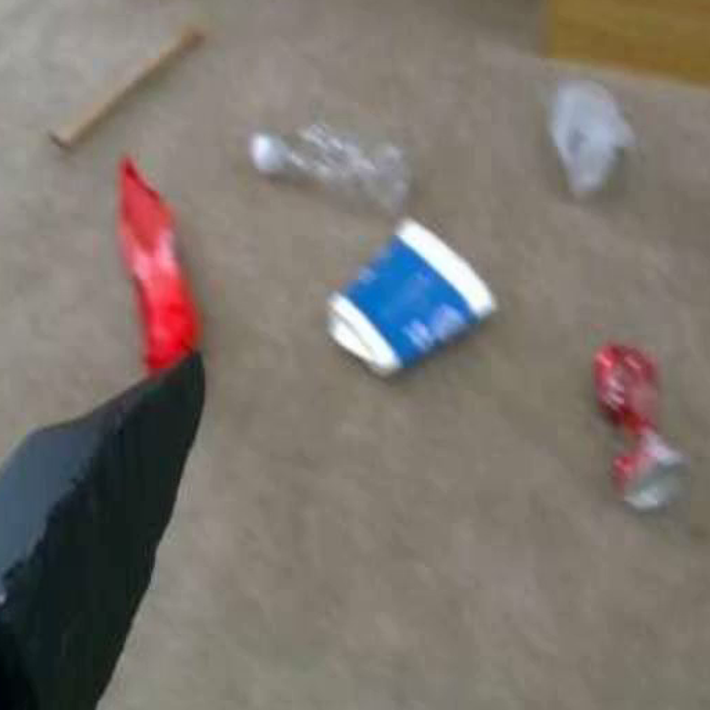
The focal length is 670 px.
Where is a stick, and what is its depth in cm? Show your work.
Location: (191, 35)
Edge pixels: (56, 143), (201, 33)
Apparent size = √((201 − 56)² + (143 − 33)²) = 182 px
Actual size ≈ 23.8 cm
Depth = focal length × actual size ÷ apparent size = 670 × 23.8 ÷ 182 = 87.6 cm
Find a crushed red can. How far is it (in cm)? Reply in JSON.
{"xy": [648, 467], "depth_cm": 47.2}
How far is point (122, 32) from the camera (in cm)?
92.1
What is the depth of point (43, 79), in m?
0.853
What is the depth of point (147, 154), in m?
0.758
